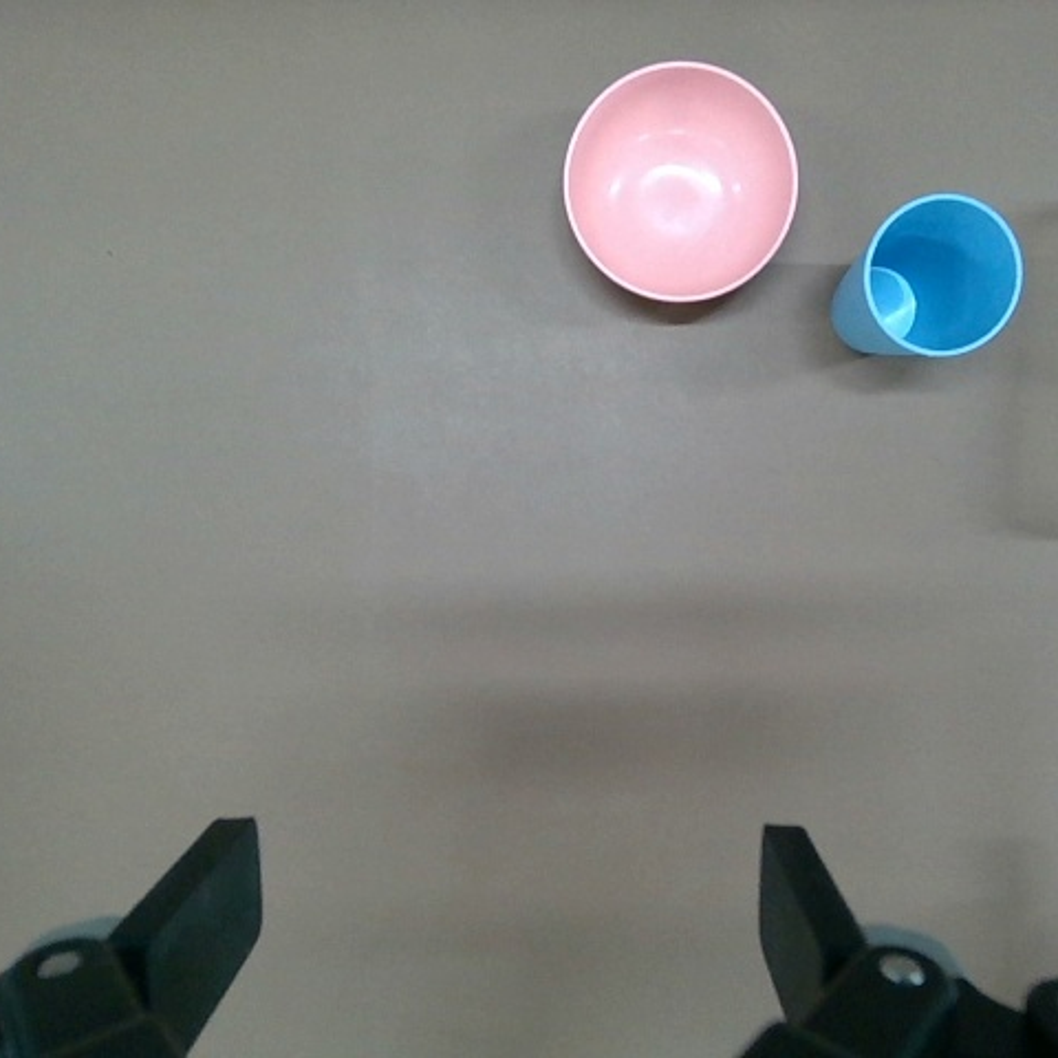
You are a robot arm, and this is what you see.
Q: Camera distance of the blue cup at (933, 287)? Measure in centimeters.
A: 51.3 centimeters.
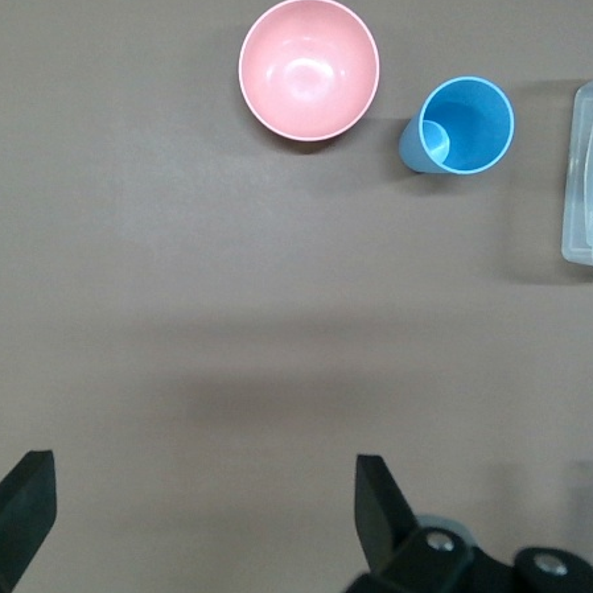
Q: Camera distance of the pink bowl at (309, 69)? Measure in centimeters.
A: 52.4 centimeters.
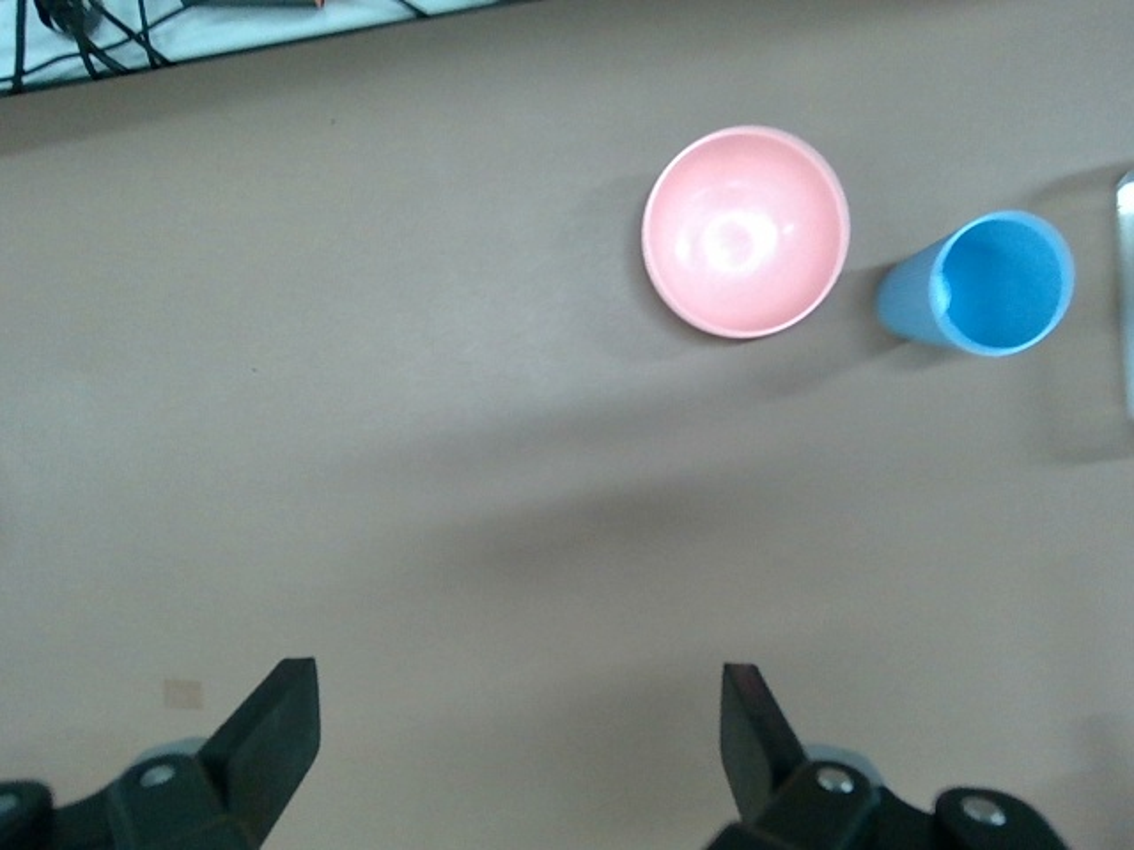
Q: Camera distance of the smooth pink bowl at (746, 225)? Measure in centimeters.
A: 48.6 centimeters.
